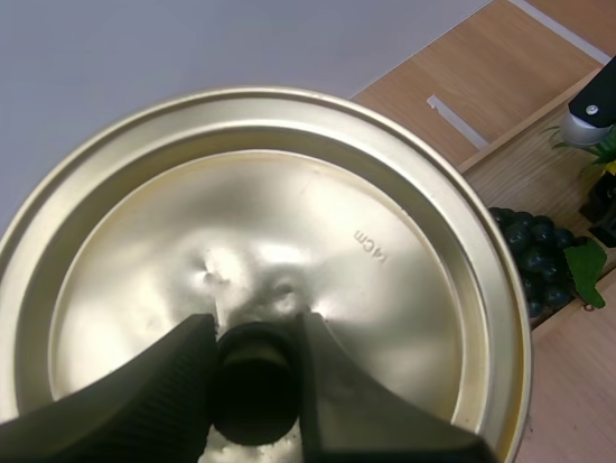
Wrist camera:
Find out if the surface at (150,201) is farther than 40 centimetres from the camera
a. Yes
b. No
Answer: b
Which is further off, the surface at (578,366) or the surface at (440,129)?
a. the surface at (578,366)
b. the surface at (440,129)
Answer: b
Report the depth value at the surface at (519,59).
a. 48 centimetres
b. 75 centimetres
Answer: a
